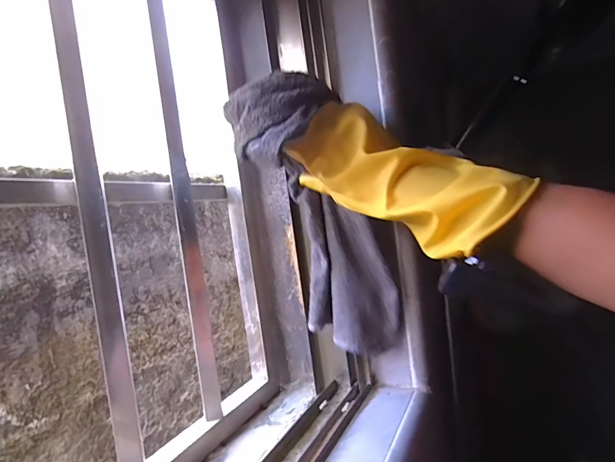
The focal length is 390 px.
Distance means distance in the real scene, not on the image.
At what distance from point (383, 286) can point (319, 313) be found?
0.079m

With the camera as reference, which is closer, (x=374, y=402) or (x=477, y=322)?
(x=374, y=402)

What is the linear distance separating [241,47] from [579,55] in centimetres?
41.8

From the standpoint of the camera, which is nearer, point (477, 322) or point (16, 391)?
point (477, 322)

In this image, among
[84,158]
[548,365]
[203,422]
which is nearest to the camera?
[84,158]

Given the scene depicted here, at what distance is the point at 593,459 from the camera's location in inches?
36.18

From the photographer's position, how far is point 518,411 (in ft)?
3.287

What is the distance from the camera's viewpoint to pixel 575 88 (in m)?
0.505

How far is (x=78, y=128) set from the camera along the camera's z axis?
0.308 m

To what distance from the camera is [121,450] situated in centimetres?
32.0

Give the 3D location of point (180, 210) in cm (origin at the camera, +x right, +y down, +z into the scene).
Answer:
(-13.4, -2.1, 40.5)

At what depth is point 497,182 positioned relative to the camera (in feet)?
0.951

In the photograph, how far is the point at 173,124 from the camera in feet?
1.327

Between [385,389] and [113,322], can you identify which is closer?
[113,322]

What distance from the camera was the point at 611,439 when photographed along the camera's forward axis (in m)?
0.893

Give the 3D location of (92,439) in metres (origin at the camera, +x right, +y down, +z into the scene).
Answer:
(-0.927, 0.897, 1.666)

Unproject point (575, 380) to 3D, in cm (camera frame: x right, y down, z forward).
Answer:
(64.1, 35.8, 92.5)

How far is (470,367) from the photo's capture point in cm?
105.6

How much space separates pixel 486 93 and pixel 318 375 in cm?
49.3

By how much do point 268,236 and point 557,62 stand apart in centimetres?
43.4

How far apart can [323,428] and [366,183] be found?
254 millimetres

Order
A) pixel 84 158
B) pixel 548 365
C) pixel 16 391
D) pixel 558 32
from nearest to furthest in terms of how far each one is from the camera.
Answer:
pixel 84 158
pixel 558 32
pixel 548 365
pixel 16 391

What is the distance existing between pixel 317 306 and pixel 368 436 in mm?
141
